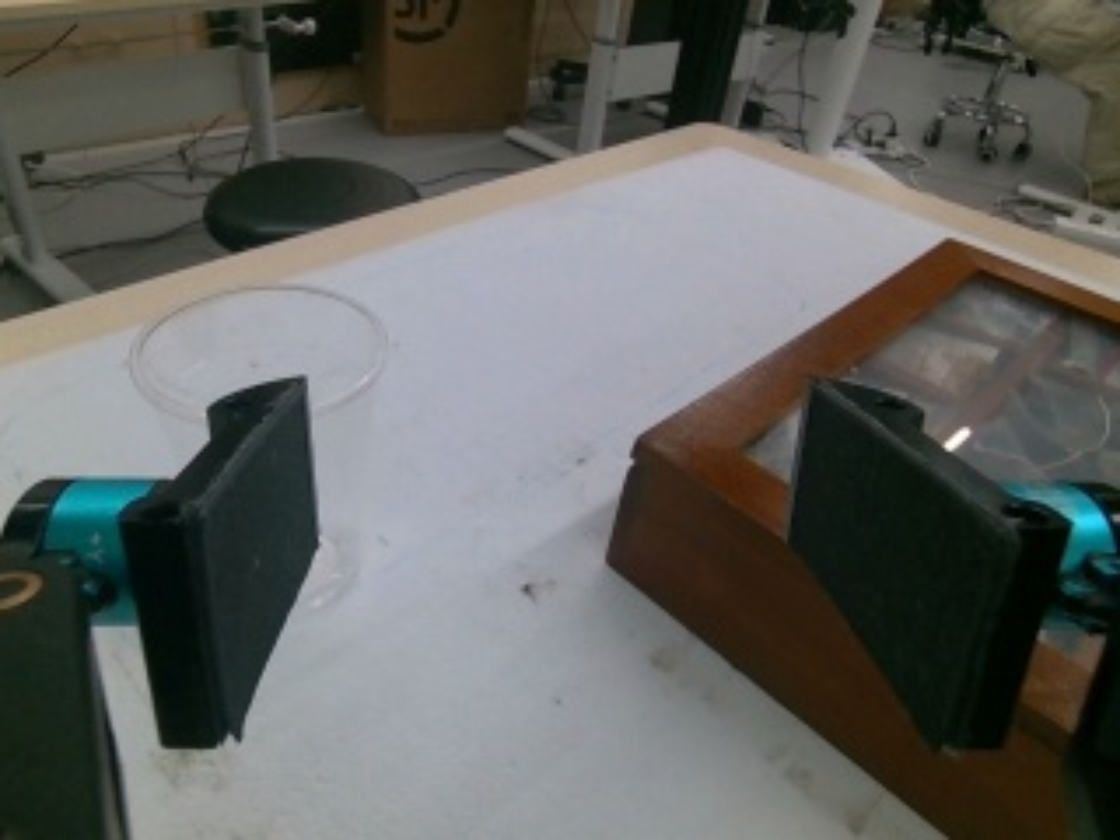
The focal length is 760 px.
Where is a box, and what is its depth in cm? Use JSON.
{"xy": [446, 47], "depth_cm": 247.5}
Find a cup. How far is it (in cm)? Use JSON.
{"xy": [260, 334], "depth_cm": 24.2}
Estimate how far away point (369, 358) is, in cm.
23.0
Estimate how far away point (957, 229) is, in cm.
58.3
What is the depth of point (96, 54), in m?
2.01
